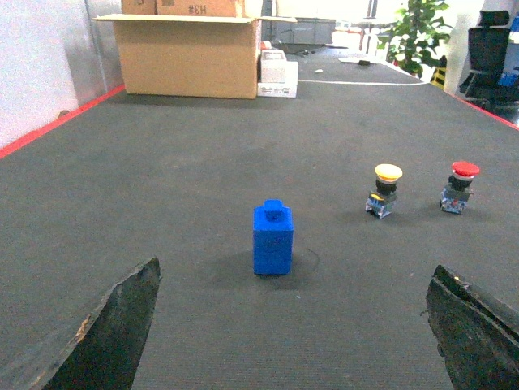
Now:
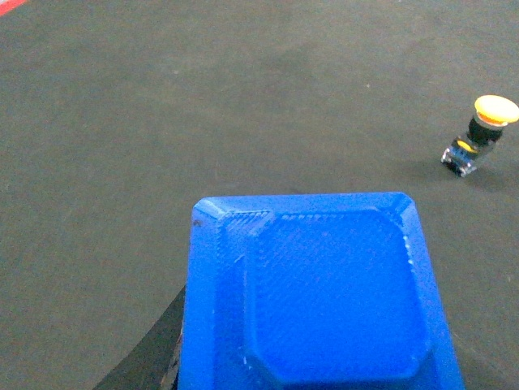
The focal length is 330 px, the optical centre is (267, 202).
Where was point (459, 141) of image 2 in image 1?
[372, 194]
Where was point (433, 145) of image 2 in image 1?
[361, 201]
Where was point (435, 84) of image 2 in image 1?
[363, 164]
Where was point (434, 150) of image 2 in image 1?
[362, 204]
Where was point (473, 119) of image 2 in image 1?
[377, 180]
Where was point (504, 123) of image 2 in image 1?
[395, 179]
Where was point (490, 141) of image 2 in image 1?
[391, 192]
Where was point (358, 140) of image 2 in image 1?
[307, 202]
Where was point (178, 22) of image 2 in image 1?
[174, 134]
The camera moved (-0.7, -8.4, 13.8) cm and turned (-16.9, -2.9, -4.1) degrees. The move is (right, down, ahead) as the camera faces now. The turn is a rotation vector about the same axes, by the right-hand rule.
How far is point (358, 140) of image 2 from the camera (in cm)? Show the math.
Same point in image 1: (307, 202)
Lens distortion: small
With the camera's turn undone = (307, 202) rotated by (16.9, 2.9, 4.1) degrees = (330, 105)
Disparity in y = 105 − 140 = -35 px
Pixels from centre = 105 − 202 = -97 px
Depth = (focal length × move down − pixels from centre × move ahead) / disparity = (330 × (-8.4) − (-97) × 13.8) / (-35) = (-2772 − (-1338.6)) / (-35) = -1433.4 / (-35) = 41.0 cm
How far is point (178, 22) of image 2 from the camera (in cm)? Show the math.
Same point in image 1: (174, 134)
Lens distortion: small
With the camera's turn undone = (174, 134) rotated by (16.9, 2.9, 4.1) degrees = (191, 17)
Disparity in x = 191 − 178 = 13 px
Pixels from centre = 191 − 267 = -76 px
Depth = (focal length × move right − pixels from centre × move ahead) / disparity = (330 × (-0.7) − (-76) × 13.8) / 13 = (-231 − (-1048.8)) / 13 = 817.8 / 13 = 62.9 cm
